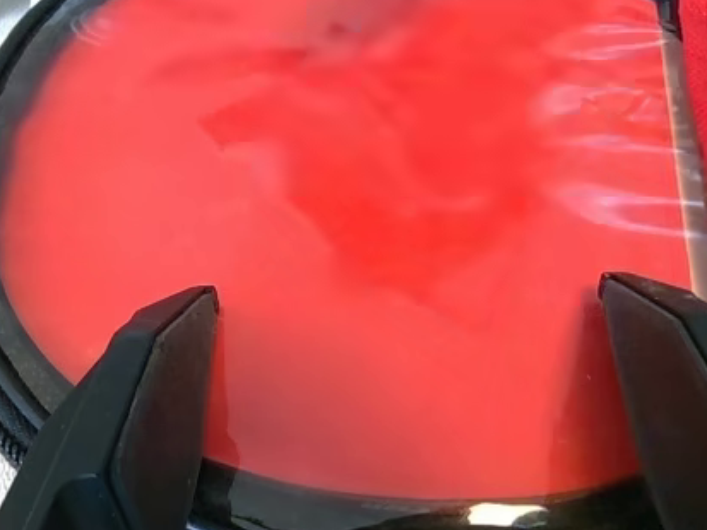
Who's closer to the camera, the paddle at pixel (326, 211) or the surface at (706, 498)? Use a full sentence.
Measured from the camera, the closer of the paddle at pixel (326, 211) and the surface at (706, 498) is the surface at (706, 498).
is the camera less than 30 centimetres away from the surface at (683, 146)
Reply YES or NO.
YES
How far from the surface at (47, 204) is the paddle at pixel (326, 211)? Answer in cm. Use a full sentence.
The surface at (47, 204) lies at a distance from the paddle at pixel (326, 211) of about 5.5 centimetres.
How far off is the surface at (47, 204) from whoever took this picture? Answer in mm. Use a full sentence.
The range from the camera to the surface at (47, 204) is 134 millimetres.
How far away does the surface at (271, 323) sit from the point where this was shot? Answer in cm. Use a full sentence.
Looking through the camera, the surface at (271, 323) is about 12.0 centimetres away.
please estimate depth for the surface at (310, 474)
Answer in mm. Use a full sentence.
Looking through the camera, the surface at (310, 474) is about 106 millimetres away.
